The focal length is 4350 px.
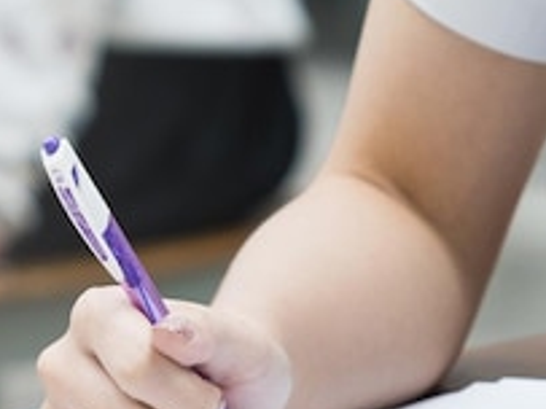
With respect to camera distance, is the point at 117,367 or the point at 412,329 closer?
the point at 117,367

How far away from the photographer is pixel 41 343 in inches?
132

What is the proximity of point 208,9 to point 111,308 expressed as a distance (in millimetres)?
2219

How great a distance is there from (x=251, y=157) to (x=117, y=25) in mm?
156

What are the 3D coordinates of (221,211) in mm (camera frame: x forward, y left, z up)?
(3537, 41, -5)

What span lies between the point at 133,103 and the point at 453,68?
1848 millimetres

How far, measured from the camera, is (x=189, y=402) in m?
1.38

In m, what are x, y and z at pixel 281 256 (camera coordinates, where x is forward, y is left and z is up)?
(1.68, 0.00, -0.02)

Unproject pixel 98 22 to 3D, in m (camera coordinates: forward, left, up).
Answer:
(3.57, 0.14, 0.15)

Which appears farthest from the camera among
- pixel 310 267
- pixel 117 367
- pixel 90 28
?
pixel 90 28

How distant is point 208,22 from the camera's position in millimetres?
3608

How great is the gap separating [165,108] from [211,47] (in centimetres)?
6

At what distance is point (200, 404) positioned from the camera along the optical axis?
1.38 metres

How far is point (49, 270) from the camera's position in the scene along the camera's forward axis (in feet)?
11.0

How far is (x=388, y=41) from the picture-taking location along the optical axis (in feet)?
5.90

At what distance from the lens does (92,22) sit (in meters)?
3.56

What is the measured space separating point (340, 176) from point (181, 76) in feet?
6.01

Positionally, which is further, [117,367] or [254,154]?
[254,154]

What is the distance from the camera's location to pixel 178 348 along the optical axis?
137 cm

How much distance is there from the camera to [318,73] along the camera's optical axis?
883 cm

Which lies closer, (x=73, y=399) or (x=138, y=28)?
(x=73, y=399)

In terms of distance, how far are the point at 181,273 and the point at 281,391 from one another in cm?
193

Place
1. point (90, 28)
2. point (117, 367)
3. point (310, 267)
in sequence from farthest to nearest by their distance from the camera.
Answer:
1. point (90, 28)
2. point (310, 267)
3. point (117, 367)
